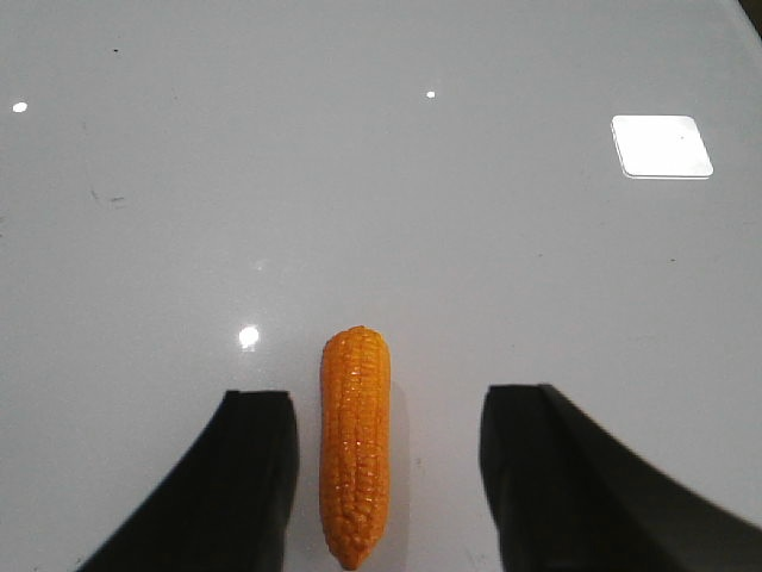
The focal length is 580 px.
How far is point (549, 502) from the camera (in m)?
0.085
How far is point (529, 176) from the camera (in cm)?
49.8
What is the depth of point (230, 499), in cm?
8.4
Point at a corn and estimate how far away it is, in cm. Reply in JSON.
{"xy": [355, 356], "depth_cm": 35.3}
